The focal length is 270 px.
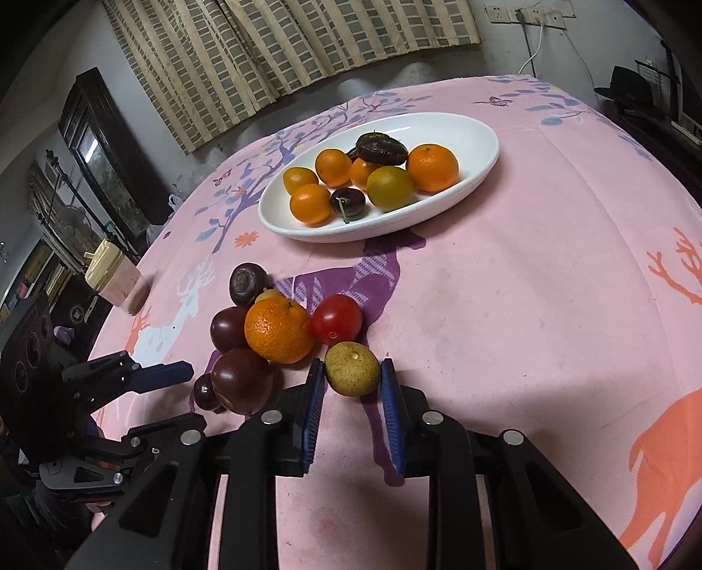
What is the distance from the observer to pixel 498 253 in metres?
0.152

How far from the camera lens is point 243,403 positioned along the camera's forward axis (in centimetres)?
13.6

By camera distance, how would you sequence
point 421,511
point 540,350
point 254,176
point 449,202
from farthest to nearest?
point 254,176 → point 449,202 → point 540,350 → point 421,511

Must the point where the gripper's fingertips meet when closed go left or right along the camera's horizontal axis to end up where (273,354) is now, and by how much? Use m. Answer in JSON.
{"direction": "left", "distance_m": 0.046}

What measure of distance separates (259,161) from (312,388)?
0.551 meters

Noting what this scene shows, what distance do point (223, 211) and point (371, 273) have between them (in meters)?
0.345

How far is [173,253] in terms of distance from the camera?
0.396m

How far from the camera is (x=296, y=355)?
15.0 centimetres

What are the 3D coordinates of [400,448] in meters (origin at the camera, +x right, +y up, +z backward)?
(0.014, -0.045, -0.071)

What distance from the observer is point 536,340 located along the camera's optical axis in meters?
0.112

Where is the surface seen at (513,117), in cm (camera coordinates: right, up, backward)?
(22.1, 25.0, -25.9)

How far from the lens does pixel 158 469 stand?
0.048m

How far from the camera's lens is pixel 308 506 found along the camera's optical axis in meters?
0.105

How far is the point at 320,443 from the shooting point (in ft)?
0.419

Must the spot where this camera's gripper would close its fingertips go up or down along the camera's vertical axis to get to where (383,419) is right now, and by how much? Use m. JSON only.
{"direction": "down", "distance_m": 0.024}

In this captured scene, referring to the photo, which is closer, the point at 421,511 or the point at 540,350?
the point at 421,511

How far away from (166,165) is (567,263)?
184.4cm

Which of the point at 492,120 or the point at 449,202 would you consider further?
the point at 492,120

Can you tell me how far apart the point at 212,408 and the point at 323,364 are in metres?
0.101

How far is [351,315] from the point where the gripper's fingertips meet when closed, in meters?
0.033

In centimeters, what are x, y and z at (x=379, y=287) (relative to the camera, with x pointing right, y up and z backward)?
(1.7, 0.7, -17.8)

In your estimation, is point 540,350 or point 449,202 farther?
point 449,202

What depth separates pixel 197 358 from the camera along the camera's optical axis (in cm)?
21.1

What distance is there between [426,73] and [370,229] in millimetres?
1024

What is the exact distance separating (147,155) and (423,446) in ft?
6.332

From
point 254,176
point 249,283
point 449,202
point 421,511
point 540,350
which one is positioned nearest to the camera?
point 421,511

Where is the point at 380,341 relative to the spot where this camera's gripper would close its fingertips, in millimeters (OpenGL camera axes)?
(15, 12, -24)
